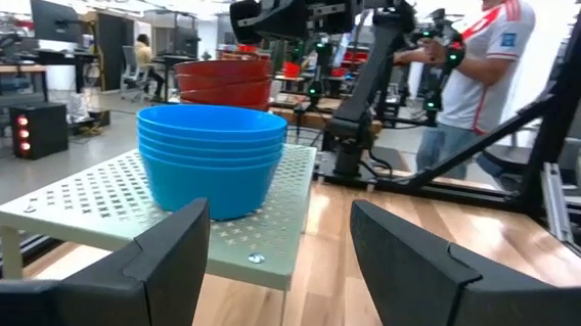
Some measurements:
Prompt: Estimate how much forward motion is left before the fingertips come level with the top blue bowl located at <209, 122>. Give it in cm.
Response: 21.3 centimetres

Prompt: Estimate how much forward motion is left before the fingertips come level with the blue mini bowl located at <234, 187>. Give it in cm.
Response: 12.5 centimetres

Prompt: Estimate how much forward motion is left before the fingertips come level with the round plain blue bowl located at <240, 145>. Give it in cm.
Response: 12.0 centimetres

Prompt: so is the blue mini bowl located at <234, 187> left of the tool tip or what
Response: Yes

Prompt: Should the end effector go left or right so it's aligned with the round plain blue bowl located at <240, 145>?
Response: Left

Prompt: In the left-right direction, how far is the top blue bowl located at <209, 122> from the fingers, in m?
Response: 0.056 metres left

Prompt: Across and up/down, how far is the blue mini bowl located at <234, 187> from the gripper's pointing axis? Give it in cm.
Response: 2.6 centimetres left and 4.7 centimetres down

